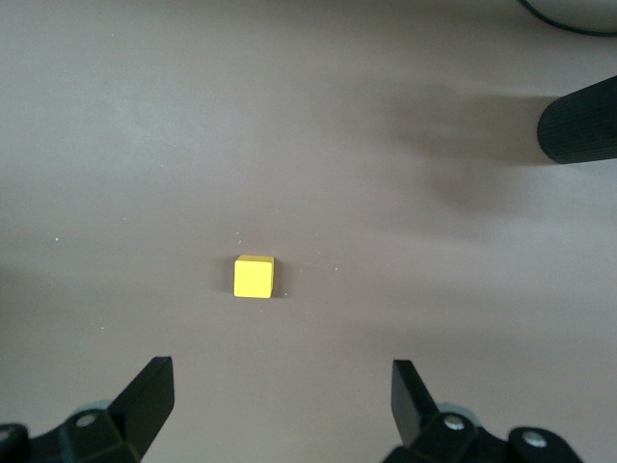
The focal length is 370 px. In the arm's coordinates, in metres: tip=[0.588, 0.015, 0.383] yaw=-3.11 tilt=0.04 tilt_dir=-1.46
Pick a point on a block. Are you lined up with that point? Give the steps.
Block: at (254, 278)
Spot straight below the gripper: (301, 253)
Gap right in the image ≈ -0.062 m
Gap up in the image ≈ -0.024 m
Image right, in the arm's axes = (cos(yaw), sin(yaw)) = (cos(-3.11), sin(-3.11)) = (-1.000, -0.032)
Image up, in the arm's axes = (-sin(yaw), cos(yaw)) = (0.032, -1.000)
Move = gap right × image right + gap up × image up = -0.062 × (-1.000, -0.032) + (-0.024) × (0.032, -1.000) = (0.061, 0.026) m
Target = tip + move = (0.588, 0.015) + (0.061, 0.026) = (0.649, 0.041) m
Length of the move = √(0.061² + 0.026²) = 0.066 m
Lined up (within 0.02 m)? 0.066 ≥ 0.02, so no
